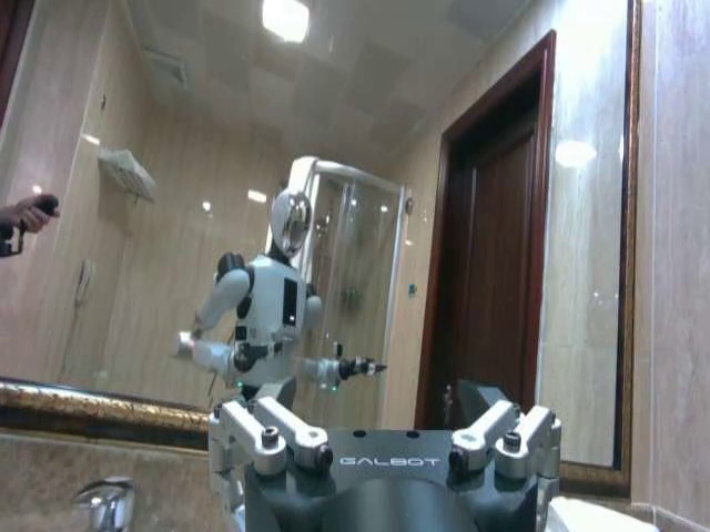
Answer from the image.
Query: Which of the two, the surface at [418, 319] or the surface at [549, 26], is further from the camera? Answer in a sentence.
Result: The surface at [418, 319] is further away.
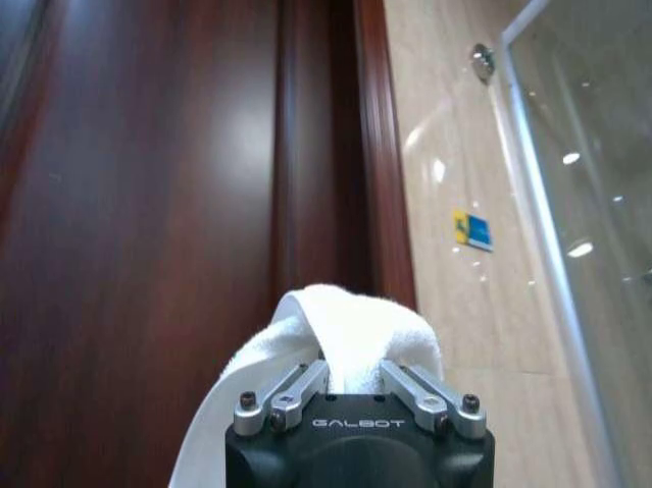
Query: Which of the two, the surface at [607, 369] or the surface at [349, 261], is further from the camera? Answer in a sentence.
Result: The surface at [607, 369] is further away.
